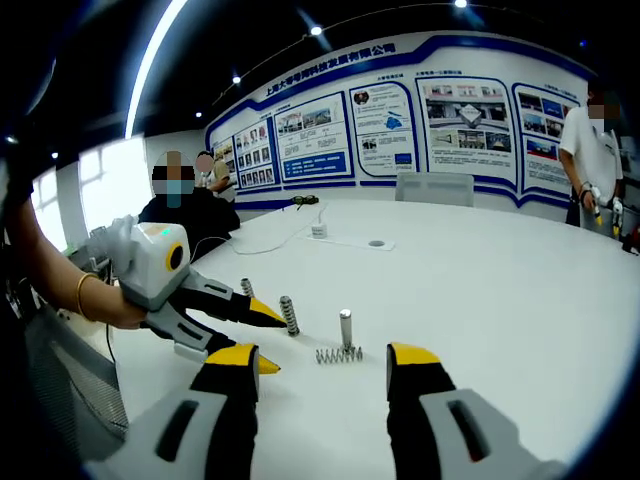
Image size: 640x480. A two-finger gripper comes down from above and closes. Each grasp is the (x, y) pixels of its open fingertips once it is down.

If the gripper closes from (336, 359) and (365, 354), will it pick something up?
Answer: No

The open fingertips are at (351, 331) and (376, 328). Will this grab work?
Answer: No

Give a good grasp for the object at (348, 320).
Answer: [[336, 325], [338, 345]]

